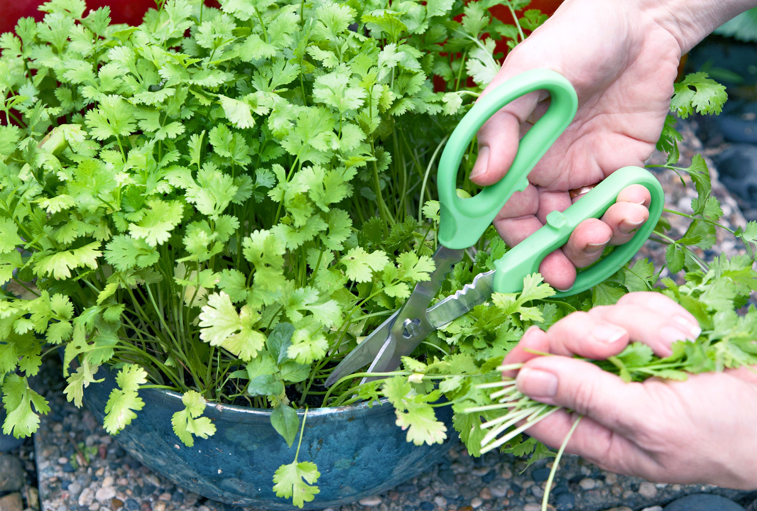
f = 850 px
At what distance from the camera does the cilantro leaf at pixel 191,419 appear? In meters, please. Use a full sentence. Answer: The cilantro leaf at pixel 191,419 has a depth from the camera of 0.432 m.
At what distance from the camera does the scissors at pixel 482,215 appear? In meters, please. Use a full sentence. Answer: The scissors at pixel 482,215 has a depth from the camera of 0.452 m.
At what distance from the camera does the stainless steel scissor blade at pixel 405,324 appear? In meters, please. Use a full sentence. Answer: The stainless steel scissor blade at pixel 405,324 has a depth from the camera of 0.458 m.
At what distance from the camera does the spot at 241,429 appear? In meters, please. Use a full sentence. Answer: The spot at 241,429 has a depth from the camera of 0.448 m.
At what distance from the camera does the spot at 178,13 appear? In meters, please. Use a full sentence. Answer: The spot at 178,13 has a depth from the camera of 0.508 m.
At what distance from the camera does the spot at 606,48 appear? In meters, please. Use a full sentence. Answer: The spot at 606,48 has a depth from the camera of 0.510 m.
